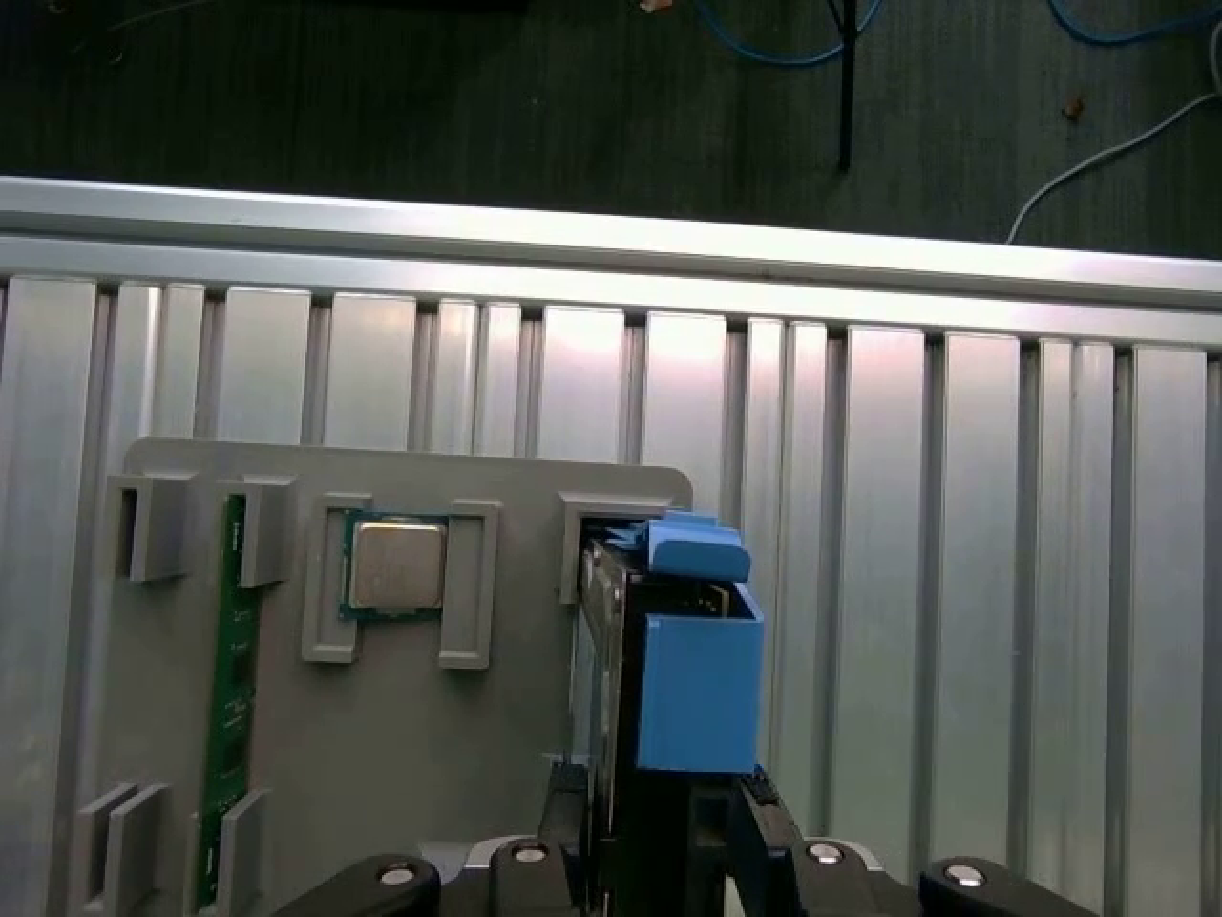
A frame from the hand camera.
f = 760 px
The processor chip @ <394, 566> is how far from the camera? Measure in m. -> 0.259 metres from the camera.
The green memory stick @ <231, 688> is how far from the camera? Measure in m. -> 0.248 metres from the camera.
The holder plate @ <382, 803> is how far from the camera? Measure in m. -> 0.265 metres from the camera.
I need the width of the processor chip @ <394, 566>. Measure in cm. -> I'd say 3.2 centimetres.
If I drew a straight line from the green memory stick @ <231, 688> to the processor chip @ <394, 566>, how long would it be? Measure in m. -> About 0.065 metres apart.
